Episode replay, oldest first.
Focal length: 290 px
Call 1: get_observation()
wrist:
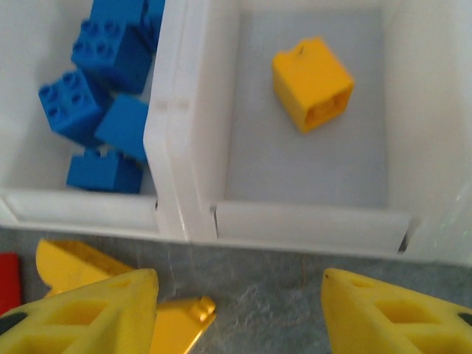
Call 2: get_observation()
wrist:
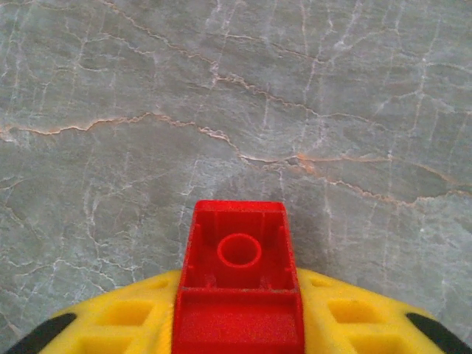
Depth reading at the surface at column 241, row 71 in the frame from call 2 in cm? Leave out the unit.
13.4
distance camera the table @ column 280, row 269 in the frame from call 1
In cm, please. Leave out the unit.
17.2
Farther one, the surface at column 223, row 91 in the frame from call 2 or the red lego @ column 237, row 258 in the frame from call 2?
surface at column 223, row 91 in the frame from call 2
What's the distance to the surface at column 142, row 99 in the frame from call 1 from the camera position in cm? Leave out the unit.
20.8
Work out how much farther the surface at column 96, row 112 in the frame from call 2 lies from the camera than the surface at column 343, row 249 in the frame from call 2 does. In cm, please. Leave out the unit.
2.7
